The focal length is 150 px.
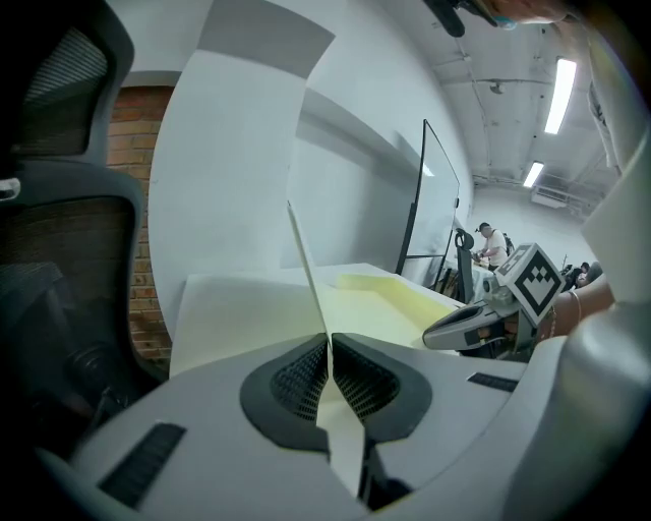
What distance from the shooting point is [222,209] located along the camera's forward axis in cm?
37.4

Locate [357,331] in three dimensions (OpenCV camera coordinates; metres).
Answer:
(0.061, 0.146, 0.287)

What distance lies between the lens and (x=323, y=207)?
77.6cm

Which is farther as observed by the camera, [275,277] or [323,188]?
[323,188]

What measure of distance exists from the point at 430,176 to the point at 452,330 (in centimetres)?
105.3

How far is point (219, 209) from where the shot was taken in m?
0.369

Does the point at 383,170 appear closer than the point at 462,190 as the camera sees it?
Yes

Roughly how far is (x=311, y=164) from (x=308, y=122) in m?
0.206

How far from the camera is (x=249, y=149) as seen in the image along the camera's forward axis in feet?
1.184

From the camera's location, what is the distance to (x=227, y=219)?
0.391 metres

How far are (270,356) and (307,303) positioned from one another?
29.6 centimetres

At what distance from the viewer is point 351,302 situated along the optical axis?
1.298ft

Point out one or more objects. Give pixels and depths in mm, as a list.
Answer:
- folder (392, 300): 425 mm

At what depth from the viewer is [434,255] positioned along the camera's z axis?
125.6 cm

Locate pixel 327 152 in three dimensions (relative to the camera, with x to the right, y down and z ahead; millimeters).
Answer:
(1, -537, 683)

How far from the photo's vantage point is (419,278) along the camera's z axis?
78.71 inches

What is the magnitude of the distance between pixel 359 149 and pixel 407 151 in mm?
355

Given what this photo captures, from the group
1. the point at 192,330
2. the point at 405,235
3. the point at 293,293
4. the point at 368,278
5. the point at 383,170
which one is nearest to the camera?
the point at 192,330
